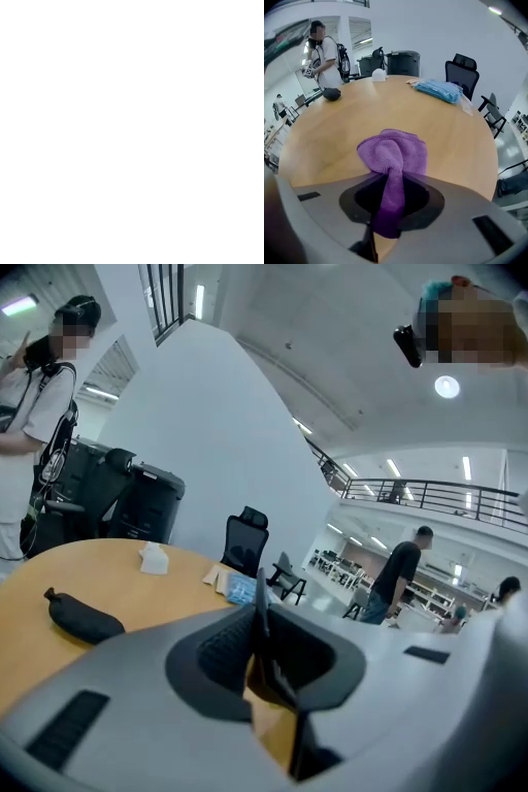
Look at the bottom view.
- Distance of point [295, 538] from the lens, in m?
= 2.748
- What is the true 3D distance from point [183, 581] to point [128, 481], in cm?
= 88.8
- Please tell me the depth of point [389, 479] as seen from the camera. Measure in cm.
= 369.5
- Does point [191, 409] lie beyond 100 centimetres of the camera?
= Yes.
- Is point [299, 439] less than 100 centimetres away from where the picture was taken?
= No.
